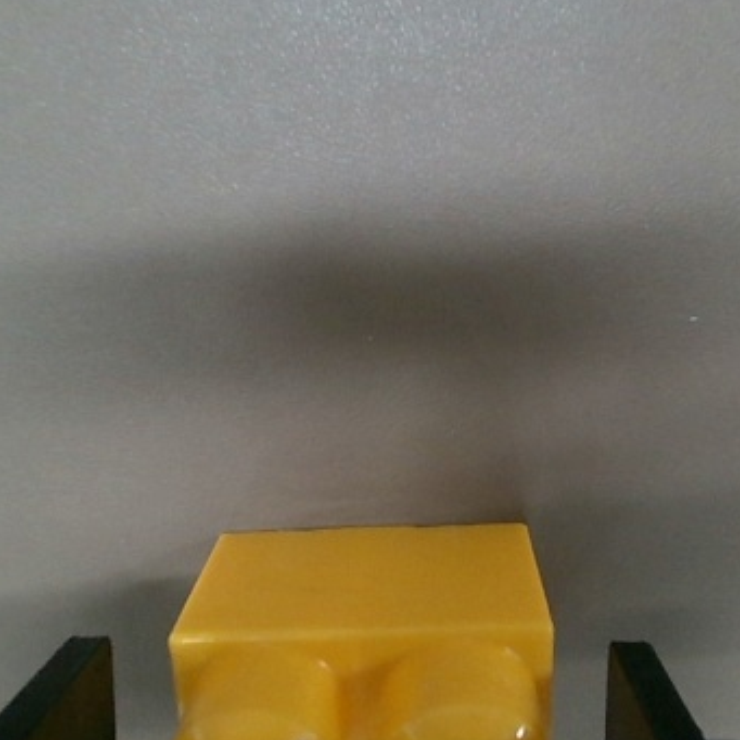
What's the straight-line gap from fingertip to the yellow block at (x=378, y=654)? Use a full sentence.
The yellow block at (x=378, y=654) sits 35 mm from the gripper's fingertips.
